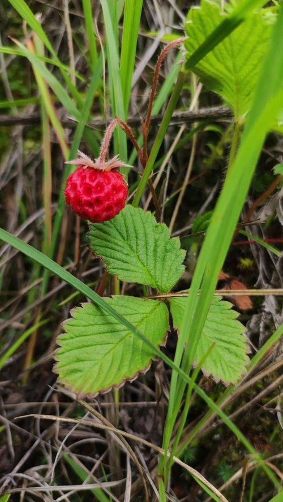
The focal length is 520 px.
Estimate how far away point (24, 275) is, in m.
0.17
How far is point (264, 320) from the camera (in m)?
0.15
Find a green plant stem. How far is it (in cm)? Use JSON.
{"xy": [159, 135], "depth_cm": 11.7}
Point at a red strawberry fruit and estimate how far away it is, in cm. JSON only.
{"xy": [96, 189], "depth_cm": 11.1}
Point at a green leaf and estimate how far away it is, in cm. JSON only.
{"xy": [108, 343], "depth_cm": 11.3}
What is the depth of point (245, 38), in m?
0.11
